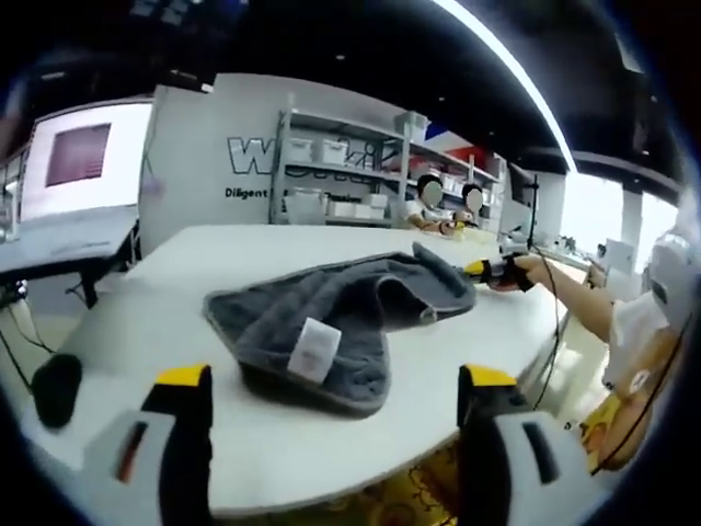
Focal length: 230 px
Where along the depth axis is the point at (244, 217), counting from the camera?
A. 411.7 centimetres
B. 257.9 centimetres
B.

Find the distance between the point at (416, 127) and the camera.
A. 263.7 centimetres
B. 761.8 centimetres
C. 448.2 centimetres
A.

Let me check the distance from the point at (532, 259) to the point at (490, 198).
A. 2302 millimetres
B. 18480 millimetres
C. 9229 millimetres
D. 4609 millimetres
D.

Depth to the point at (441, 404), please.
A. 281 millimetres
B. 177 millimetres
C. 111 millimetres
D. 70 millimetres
B.

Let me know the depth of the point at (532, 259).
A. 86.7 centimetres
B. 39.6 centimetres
B.

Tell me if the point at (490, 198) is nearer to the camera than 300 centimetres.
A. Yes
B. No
B.

